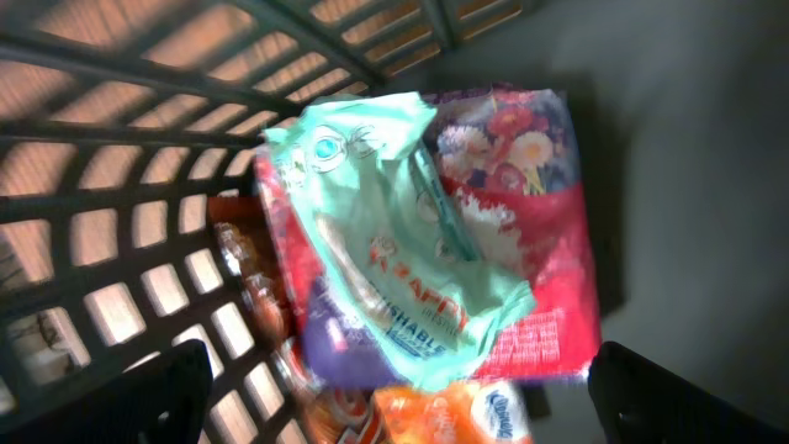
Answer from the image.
Query: A curtain is raised over the photo from its bottom edge. Which of the green packet near (434, 300) or the orange packet near (470, 413) gets covered first? Answer in JSON.
Result: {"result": "the orange packet"}
Query: Applying a synthetic depth-of-field filter focused right near the lens, which would lose more detail, the orange packet near (470, 413) or the green packet near (434, 300)? Answer in JSON.
Result: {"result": "the orange packet"}
Query: If you crop this photo a little at a time from the top edge, which of the orange packet near (470, 413) or the green packet near (434, 300) gets cut off first? Answer in JSON.
Result: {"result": "the green packet"}
